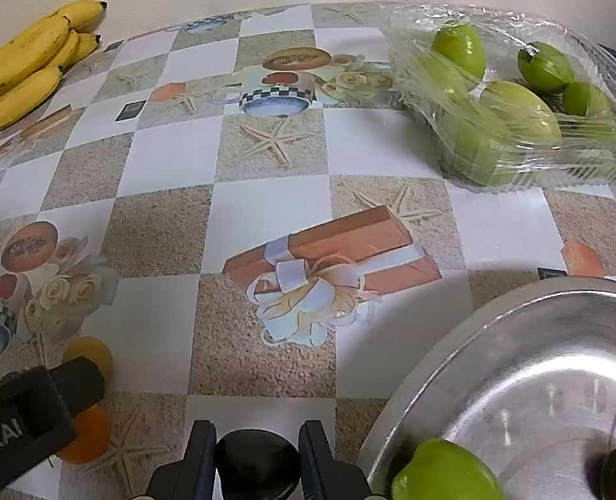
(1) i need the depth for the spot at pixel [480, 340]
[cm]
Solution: 13.6
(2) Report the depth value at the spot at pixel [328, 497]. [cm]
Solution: 7.5
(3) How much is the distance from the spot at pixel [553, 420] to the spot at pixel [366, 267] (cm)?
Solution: 11.5
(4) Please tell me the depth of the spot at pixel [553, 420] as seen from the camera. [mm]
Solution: 141
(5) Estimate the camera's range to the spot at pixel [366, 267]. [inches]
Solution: 7.4
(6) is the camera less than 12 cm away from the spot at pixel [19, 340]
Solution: nope
